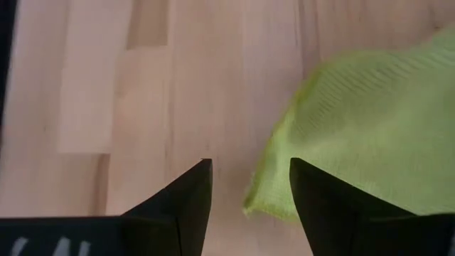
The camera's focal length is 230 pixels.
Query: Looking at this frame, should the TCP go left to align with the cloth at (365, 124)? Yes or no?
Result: No
